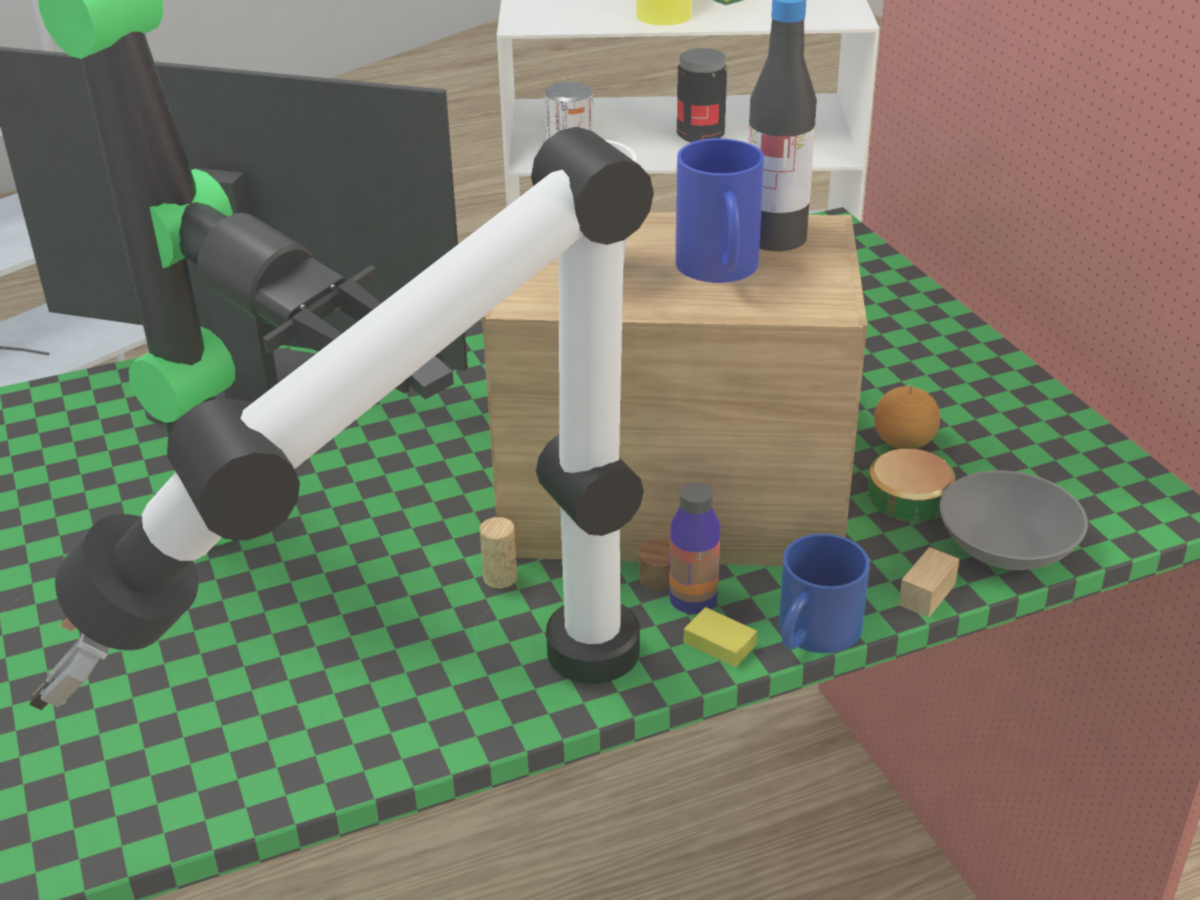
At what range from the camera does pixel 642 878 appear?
2.328 meters

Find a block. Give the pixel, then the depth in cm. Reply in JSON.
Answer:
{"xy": [928, 582], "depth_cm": 139.0}

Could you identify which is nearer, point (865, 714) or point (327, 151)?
point (327, 151)

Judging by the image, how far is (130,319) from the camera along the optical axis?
1.706 meters

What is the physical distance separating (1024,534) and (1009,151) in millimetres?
522

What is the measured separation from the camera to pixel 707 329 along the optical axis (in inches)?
51.65

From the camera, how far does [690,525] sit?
1.353 meters

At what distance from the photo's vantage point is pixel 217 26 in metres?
4.624

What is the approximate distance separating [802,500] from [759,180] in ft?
0.986

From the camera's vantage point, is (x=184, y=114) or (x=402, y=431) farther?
(x=402, y=431)

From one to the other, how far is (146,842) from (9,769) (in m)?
0.156

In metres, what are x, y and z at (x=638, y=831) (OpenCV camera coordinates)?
(0.061, 0.608, 2.404)

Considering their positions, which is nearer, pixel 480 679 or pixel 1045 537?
pixel 480 679

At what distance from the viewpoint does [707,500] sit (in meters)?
1.342

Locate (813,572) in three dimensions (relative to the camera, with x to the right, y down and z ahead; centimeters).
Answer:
(19.8, 11.4, 140.1)

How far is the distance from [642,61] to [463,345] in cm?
369.8

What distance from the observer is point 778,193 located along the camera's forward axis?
1380 millimetres

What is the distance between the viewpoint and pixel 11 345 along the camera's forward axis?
10.239 ft
